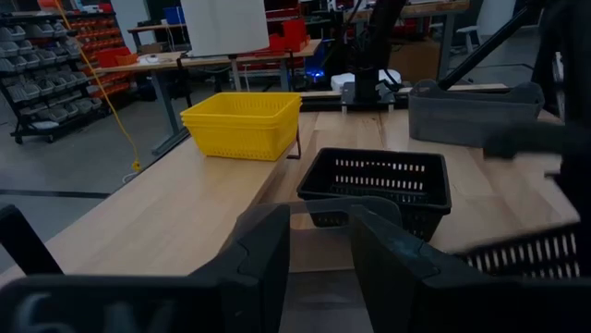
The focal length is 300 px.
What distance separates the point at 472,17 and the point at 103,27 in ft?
15.064

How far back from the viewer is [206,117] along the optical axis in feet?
1.386

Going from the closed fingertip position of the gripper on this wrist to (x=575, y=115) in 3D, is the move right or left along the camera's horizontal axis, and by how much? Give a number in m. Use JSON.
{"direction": "right", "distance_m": 0.203}

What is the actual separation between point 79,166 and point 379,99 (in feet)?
9.522

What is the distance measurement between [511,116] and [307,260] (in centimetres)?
39.9

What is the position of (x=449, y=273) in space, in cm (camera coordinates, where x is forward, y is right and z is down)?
(6.1, 3.1, 2.1)

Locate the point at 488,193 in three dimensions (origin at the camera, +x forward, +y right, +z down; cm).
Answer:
(39.6, 25.4, 3.3)

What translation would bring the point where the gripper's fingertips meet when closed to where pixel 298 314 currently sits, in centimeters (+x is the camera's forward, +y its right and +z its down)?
(15.9, -0.9, 11.2)

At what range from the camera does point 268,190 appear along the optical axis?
45.0 cm

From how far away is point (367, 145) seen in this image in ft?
1.828

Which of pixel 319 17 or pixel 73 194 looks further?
pixel 319 17

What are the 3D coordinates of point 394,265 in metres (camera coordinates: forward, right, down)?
(0.071, 0.023, 0.023)

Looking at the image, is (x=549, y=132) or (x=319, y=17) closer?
(x=549, y=132)

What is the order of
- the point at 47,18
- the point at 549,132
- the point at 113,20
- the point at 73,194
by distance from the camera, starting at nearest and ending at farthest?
the point at 549,132
the point at 73,194
the point at 47,18
the point at 113,20

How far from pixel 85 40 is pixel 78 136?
1.384 metres

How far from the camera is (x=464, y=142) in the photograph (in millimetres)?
519

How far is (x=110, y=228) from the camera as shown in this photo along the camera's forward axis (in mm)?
328

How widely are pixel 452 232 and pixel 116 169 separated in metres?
2.769

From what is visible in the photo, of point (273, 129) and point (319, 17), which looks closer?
point (273, 129)

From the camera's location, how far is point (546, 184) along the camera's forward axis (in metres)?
0.402

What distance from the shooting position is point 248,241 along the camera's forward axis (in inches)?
2.93

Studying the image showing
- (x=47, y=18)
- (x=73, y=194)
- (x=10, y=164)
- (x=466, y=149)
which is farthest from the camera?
(x=47, y=18)

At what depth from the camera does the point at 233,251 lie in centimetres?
6.9

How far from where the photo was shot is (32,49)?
333.6 centimetres

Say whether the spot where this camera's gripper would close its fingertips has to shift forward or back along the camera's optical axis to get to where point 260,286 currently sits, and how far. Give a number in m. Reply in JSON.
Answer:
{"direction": "back", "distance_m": 0.053}

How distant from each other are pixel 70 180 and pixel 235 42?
257.5 cm

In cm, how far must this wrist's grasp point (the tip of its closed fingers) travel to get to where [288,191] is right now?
33.5
